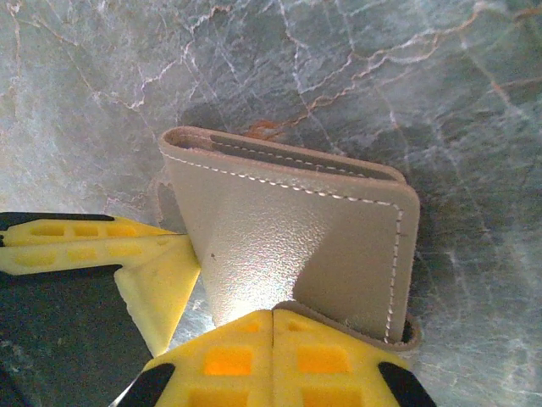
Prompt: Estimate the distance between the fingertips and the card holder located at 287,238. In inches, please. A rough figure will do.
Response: 1

